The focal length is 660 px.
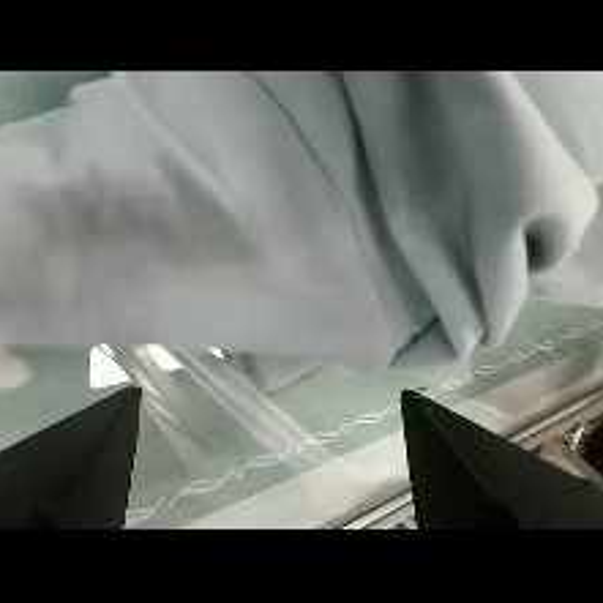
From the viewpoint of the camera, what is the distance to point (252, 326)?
271 mm

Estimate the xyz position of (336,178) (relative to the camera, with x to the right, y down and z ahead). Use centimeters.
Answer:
(1.5, -5.1, 27.3)

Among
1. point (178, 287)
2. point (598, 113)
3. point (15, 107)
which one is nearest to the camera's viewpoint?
point (15, 107)

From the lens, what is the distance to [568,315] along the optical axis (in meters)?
0.469

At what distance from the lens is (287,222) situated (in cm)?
26.4

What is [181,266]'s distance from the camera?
23.8cm

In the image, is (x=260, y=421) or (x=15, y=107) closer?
(x=15, y=107)

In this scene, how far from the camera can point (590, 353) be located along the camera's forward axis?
1.712 ft

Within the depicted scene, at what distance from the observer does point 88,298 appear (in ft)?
0.716

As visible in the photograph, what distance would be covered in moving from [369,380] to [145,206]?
0.164m

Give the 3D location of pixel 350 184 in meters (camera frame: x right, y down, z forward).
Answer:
(0.021, -0.050, 0.279)

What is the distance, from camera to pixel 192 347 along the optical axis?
0.255m

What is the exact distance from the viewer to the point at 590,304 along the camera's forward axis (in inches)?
19.07

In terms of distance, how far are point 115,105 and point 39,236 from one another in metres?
0.047

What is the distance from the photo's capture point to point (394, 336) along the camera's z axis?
0.338 metres

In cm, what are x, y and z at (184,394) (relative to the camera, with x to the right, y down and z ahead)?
(-4.7, 3.7, 26.0)

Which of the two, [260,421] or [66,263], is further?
[260,421]

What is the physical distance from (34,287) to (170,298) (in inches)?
2.01

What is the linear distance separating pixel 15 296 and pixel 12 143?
0.153ft

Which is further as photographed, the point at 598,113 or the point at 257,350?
the point at 598,113

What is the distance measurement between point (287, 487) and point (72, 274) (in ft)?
0.556

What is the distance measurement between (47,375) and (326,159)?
0.442 ft

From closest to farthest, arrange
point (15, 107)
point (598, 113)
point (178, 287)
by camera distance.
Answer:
point (15, 107)
point (178, 287)
point (598, 113)
